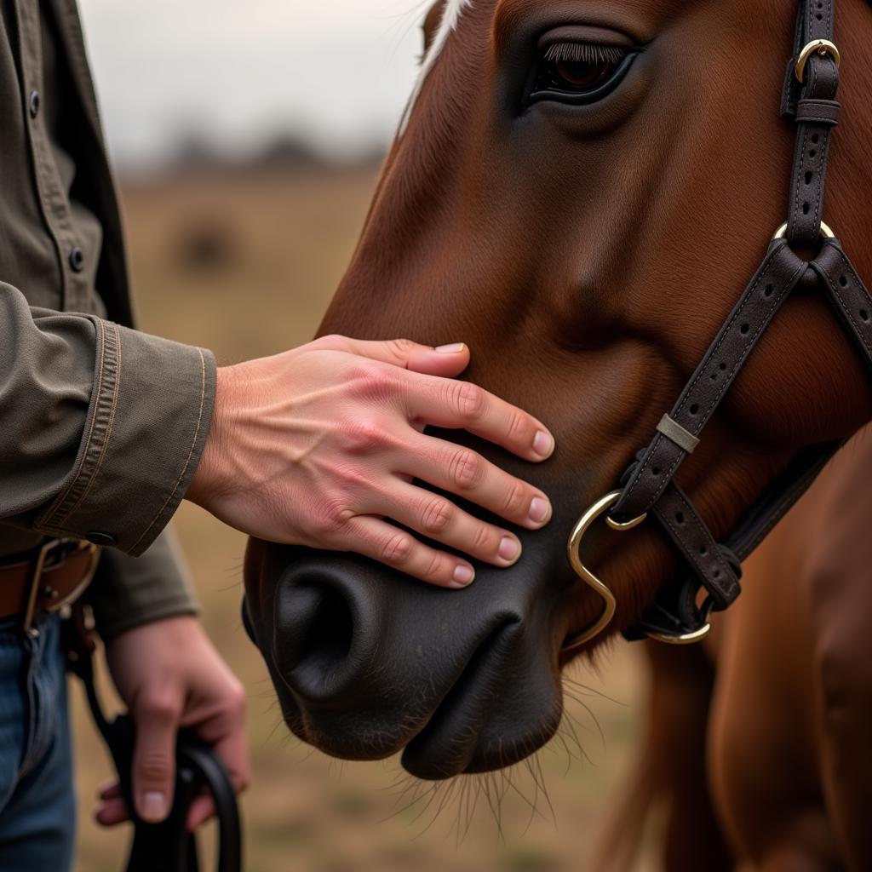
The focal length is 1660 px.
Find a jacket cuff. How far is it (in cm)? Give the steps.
Position in the image: (135, 439)
Edge pixels: (100, 544), (169, 340)
Size in pixels = √((169 − 100)² + (544 − 340)²) = 215 px
Actual size ≈ 11.3 cm
Depth = focal length × actual size ÷ size in pixels = 1660 × 11.3 ÷ 215 = 87.2 cm
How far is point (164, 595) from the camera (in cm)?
112.8
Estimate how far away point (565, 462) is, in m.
0.944
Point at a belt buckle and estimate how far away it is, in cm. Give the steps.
Position in the image: (41, 569)
Edge pixels: (22, 630), (81, 540)
Size in pixels = √((81 − 22)² + (630 − 540)²) = 108 px
Actual size ≈ 6.4 cm
Depth = focal length × actual size ÷ size in pixels = 1660 × 6.4 ÷ 108 = 98.4 cm
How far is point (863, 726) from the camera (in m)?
1.181
